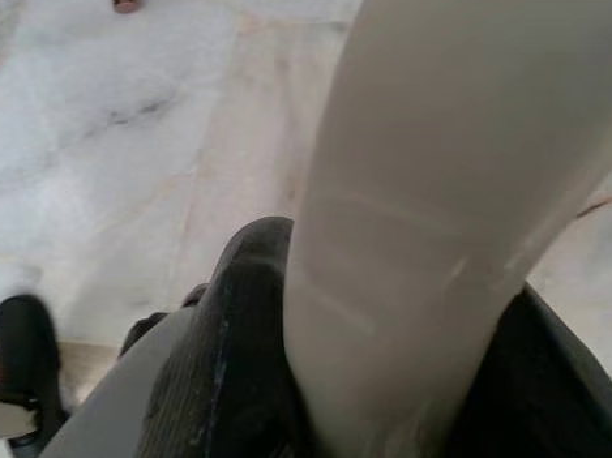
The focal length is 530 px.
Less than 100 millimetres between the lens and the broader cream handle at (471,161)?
yes

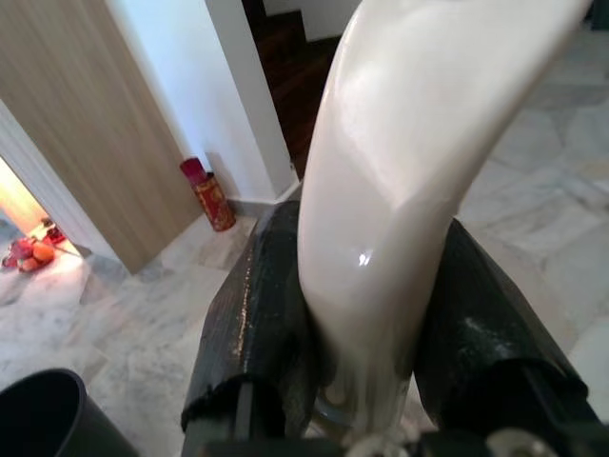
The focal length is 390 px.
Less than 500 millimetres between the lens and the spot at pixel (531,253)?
no

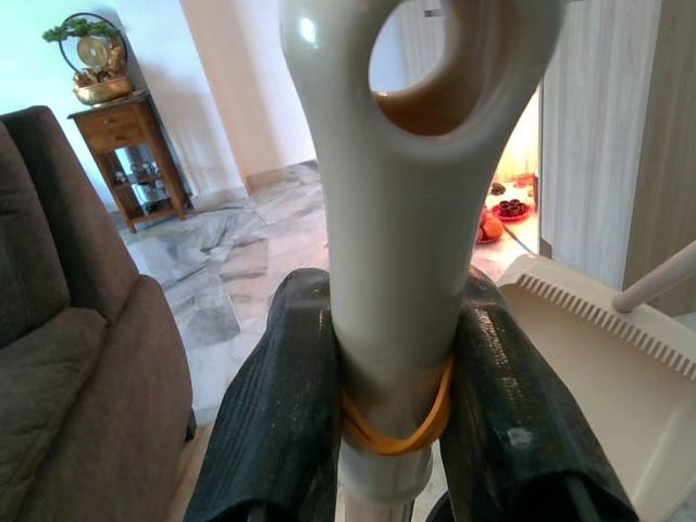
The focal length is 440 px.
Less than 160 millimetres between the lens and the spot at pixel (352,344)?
yes

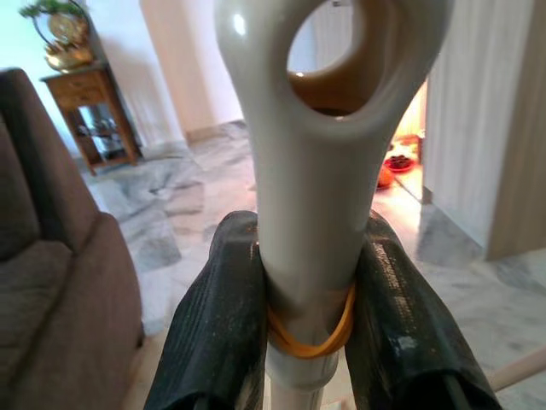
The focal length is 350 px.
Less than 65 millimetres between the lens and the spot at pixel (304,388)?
no

